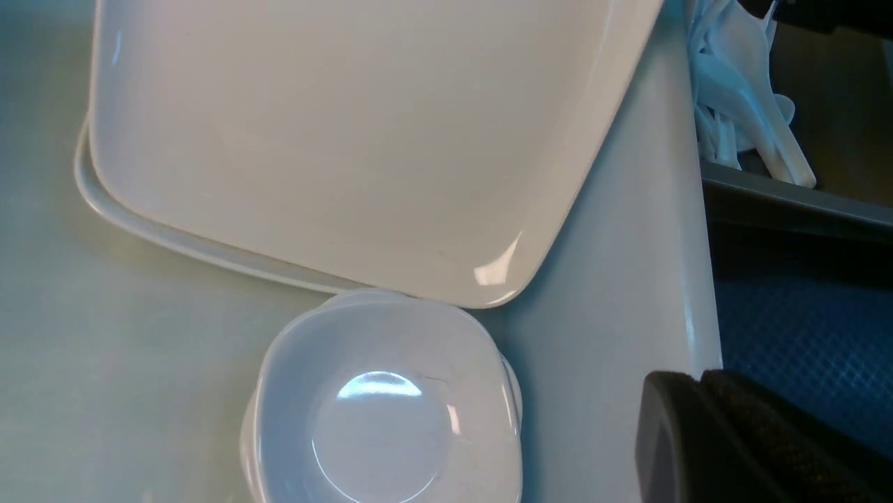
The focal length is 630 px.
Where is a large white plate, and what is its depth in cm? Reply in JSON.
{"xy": [349, 140], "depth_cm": 38.5}
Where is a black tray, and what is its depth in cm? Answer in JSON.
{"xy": [788, 334], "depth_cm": 45.9}
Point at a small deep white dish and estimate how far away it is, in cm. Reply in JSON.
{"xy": [384, 412], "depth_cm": 33.6}
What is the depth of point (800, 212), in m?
0.395
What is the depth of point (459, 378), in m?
0.345
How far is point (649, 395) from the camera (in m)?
0.111
